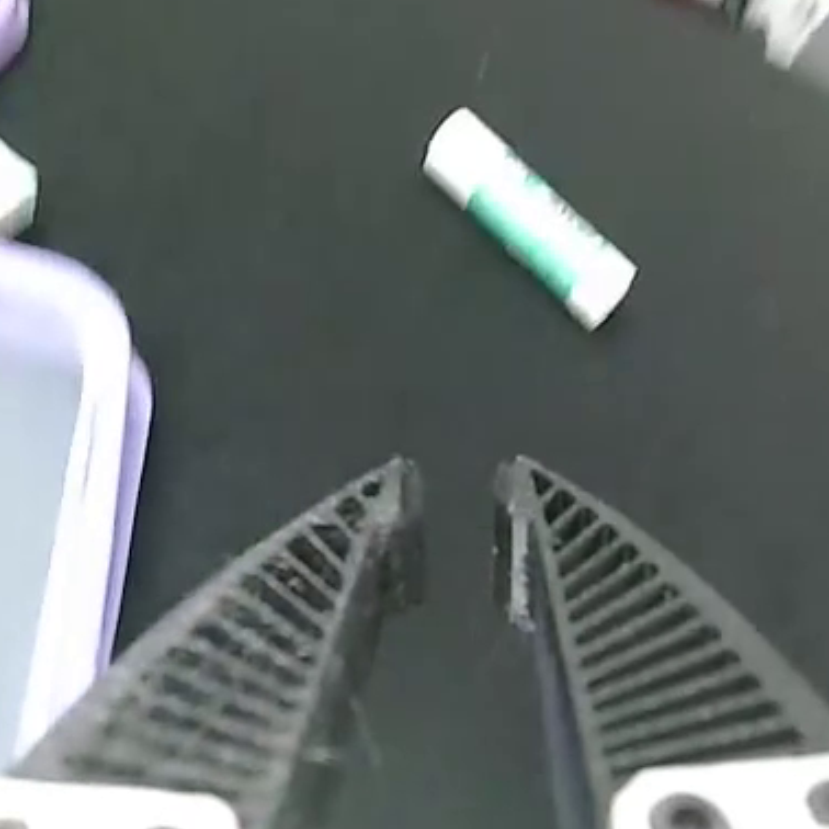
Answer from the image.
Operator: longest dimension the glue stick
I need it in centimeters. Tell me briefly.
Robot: Approximately 8.4 centimeters.
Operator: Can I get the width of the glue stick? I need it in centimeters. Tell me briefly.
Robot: 2.4 centimeters, roughly.
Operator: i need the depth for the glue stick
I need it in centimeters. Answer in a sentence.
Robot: The glue stick sits about 31.7 centimeters away.
